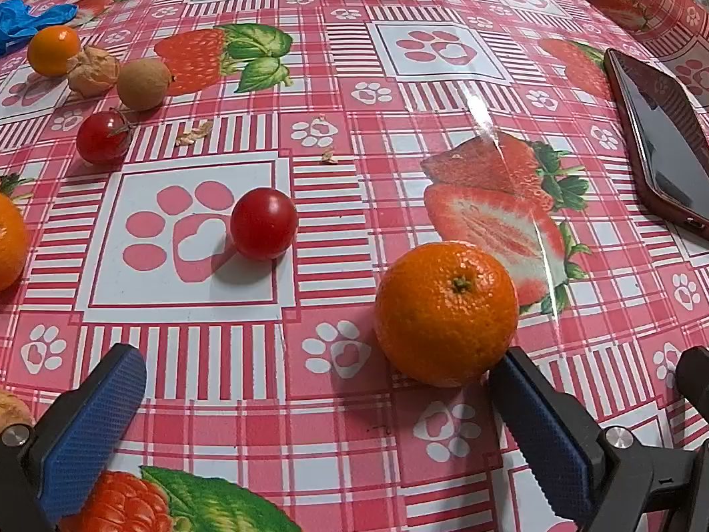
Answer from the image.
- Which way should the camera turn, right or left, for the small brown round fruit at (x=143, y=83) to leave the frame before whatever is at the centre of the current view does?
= right
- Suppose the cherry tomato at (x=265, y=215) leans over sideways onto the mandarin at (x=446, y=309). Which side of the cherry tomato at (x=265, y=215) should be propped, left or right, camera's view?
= right
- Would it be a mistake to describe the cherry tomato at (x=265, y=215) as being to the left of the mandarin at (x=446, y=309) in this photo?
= no
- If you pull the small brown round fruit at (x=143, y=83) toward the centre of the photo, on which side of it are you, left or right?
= right
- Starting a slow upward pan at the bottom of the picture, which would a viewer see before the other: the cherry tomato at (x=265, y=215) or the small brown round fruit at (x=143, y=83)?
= the cherry tomato
